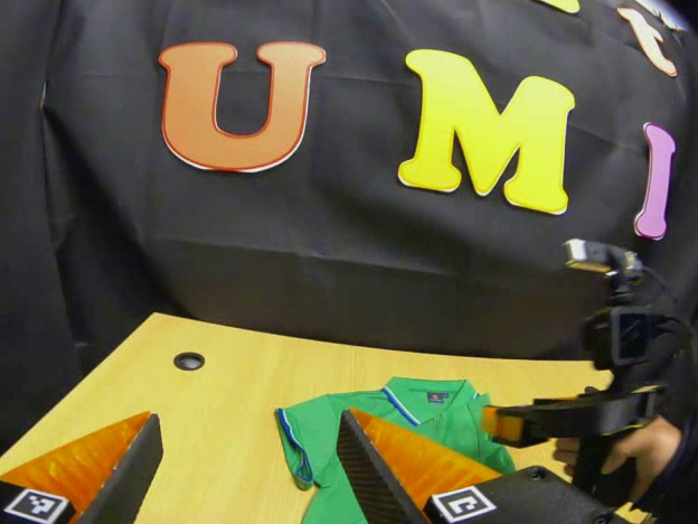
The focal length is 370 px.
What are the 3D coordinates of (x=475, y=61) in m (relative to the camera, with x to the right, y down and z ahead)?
(0.268, -0.420, 0.548)

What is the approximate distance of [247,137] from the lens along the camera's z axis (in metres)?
0.591

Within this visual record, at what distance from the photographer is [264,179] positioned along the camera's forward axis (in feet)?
2.010

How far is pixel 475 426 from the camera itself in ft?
1.554

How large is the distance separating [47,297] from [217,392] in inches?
19.19

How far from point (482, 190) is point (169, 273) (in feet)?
2.051

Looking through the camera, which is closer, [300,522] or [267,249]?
[300,522]

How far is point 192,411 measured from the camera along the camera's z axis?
0.418m

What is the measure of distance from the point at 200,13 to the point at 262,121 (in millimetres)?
322

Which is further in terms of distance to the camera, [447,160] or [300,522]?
[447,160]

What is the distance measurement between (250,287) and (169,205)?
24.0 cm

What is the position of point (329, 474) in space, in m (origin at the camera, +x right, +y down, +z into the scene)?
(-0.007, 0.280, 0.353)

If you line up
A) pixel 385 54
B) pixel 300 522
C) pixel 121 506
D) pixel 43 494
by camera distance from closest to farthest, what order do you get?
pixel 43 494
pixel 121 506
pixel 300 522
pixel 385 54

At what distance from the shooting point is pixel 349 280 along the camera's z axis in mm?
656

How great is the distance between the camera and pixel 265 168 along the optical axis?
606 millimetres

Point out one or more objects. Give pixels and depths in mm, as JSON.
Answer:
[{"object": "spread sleeve", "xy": [299, 449], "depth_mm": 385}]

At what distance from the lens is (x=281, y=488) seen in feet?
1.070

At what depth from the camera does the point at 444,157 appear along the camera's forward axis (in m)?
0.596
